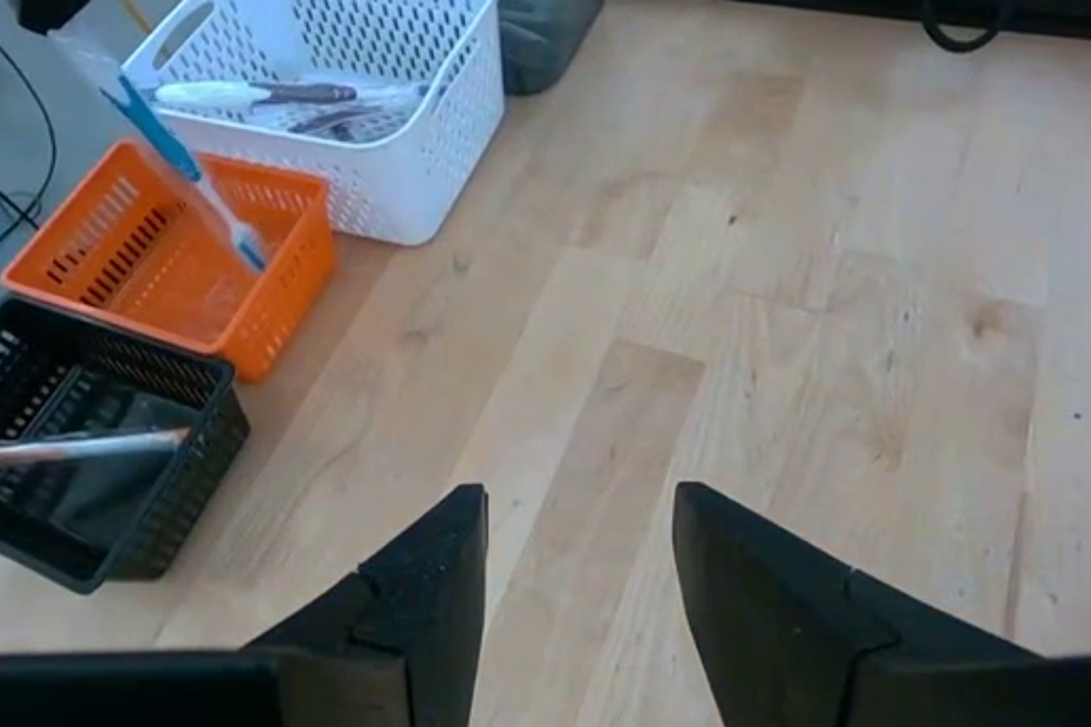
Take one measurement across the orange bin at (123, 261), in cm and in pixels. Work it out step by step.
Actual size ≈ 15.2 cm
Opposite edges: (68, 198), (317, 292)
Size in the image = √((317 - 68)² + (292 - 198)²) = 266 px
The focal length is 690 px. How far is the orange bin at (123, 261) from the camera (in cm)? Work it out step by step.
Distance from the camera = focal length × actual size / size in the image = 690 × 15.2 / 266 = 39.4 cm
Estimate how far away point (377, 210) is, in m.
0.372
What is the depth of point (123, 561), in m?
0.281
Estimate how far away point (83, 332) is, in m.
0.354
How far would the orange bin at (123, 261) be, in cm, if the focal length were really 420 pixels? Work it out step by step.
Distance from the camera = focal length × actual size / size in the image = 420 × 15.2 / 266 = 24.0 cm
